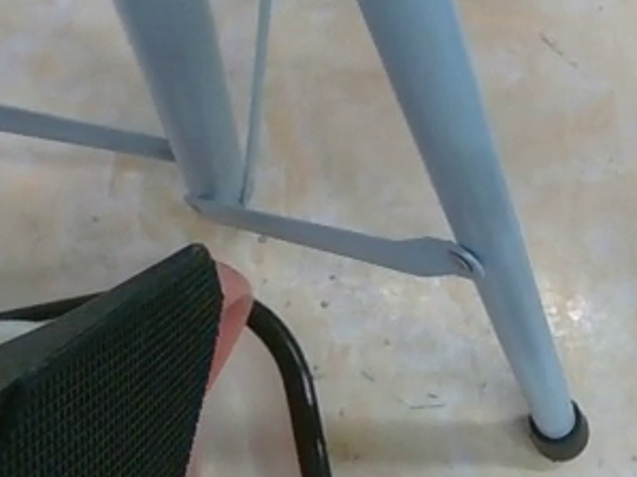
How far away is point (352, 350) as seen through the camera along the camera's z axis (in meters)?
0.33

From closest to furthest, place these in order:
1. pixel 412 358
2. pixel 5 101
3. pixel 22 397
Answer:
pixel 22 397
pixel 412 358
pixel 5 101

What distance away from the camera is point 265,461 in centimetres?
31.6

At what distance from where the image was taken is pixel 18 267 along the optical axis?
33.7 cm

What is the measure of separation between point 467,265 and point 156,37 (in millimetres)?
79

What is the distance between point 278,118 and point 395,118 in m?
0.04

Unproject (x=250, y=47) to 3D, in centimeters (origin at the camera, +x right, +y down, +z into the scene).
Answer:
(-2.5, -7.4, 36.1)

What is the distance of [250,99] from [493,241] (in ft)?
0.62

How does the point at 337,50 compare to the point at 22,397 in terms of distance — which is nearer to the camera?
the point at 22,397

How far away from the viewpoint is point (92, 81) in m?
0.36

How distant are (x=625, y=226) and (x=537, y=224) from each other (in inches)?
1.36

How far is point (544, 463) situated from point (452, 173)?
0.19 m

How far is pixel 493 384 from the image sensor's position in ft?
1.07

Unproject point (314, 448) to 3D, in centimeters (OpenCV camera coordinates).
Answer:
(0.0, 6.6, 30.5)

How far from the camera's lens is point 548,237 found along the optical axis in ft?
1.11

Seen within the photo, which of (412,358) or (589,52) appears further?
(589,52)

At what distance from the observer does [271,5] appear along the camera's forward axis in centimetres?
36.0

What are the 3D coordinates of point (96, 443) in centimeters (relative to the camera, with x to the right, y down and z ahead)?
(-2.4, 2.2, 11.1)

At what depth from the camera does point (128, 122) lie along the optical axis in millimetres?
351

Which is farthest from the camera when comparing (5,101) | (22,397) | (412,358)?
(5,101)

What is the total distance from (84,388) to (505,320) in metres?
0.13

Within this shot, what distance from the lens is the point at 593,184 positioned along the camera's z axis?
345 mm

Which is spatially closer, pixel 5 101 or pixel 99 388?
pixel 99 388
